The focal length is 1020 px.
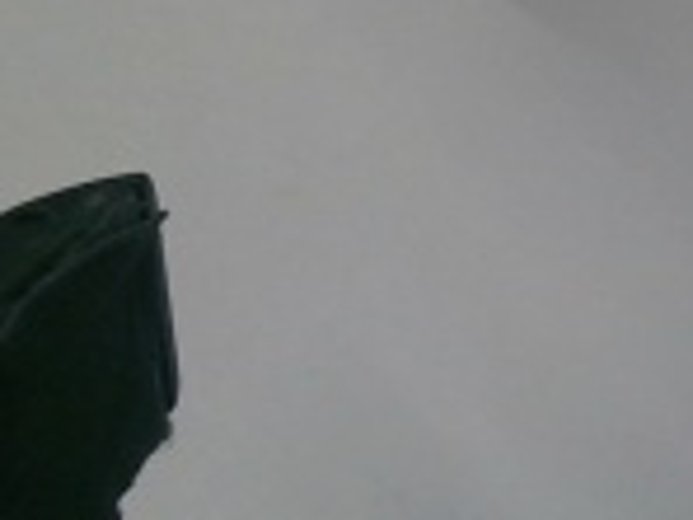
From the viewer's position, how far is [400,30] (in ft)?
0.861

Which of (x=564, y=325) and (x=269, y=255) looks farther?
(x=269, y=255)

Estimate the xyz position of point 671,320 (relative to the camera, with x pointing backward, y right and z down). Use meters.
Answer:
(-0.178, 0.058, 0.011)

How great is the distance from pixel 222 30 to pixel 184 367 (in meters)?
0.114

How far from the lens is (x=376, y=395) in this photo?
0.182m

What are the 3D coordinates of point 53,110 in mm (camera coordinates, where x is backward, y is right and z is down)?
(-264, -69, -37)

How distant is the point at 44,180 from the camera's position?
0.245 m

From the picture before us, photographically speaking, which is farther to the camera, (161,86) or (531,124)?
(161,86)

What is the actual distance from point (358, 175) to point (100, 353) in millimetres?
145

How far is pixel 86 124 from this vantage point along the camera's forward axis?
0.845ft

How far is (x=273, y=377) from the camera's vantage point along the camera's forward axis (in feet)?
0.625

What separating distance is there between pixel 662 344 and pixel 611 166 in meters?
0.049

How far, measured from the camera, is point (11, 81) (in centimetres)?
27.7

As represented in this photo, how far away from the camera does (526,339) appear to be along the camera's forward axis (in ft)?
0.599

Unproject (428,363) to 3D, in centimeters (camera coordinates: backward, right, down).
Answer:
(-18.5, 1.5, 1.8)

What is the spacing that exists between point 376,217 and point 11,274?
0.459 ft

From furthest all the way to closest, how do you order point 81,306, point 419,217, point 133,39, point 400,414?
point 133,39 → point 419,217 → point 400,414 → point 81,306

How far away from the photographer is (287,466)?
0.176m

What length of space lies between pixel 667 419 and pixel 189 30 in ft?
0.565

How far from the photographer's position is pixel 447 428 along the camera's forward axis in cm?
17.4

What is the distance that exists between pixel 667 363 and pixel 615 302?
1.7 cm

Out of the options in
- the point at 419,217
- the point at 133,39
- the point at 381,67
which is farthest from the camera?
the point at 133,39
